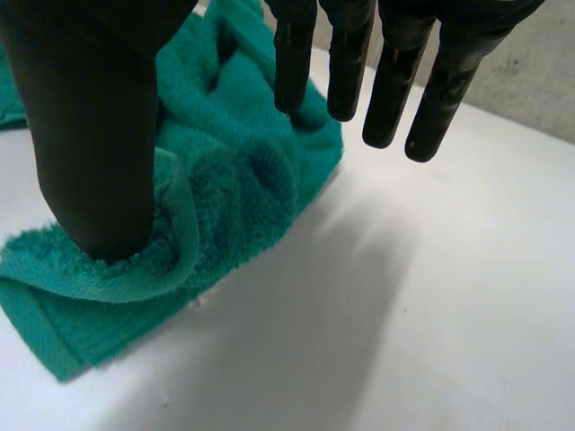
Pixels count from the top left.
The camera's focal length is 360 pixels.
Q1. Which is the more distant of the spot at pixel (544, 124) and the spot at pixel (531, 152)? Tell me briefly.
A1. Looks like the spot at pixel (544, 124).

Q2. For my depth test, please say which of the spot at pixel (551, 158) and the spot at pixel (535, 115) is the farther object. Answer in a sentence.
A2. The spot at pixel (535, 115) is deeper.

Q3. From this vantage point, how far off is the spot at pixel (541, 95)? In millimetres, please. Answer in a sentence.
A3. The depth is 527 millimetres.

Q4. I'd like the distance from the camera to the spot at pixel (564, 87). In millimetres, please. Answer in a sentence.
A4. It's 508 millimetres away.

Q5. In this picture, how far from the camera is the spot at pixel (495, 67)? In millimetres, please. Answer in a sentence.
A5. I'd estimate 541 millimetres.

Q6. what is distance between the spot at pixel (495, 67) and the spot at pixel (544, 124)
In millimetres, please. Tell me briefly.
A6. ~115 millimetres

